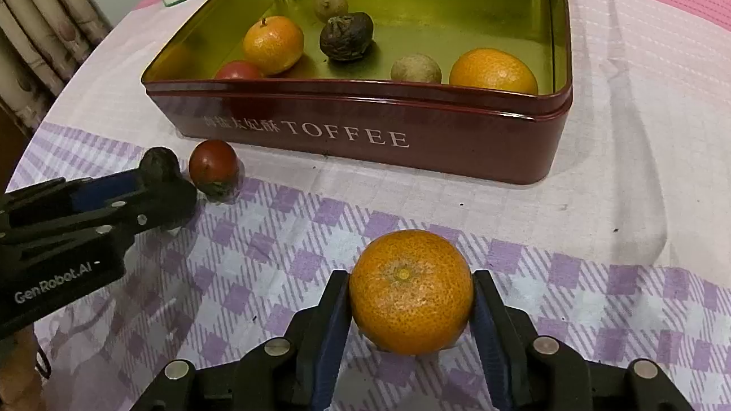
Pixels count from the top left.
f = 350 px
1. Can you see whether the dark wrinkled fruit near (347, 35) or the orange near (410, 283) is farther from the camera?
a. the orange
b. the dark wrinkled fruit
b. the dark wrinkled fruit
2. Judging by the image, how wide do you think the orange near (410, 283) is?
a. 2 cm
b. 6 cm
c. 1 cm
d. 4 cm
d. 4 cm
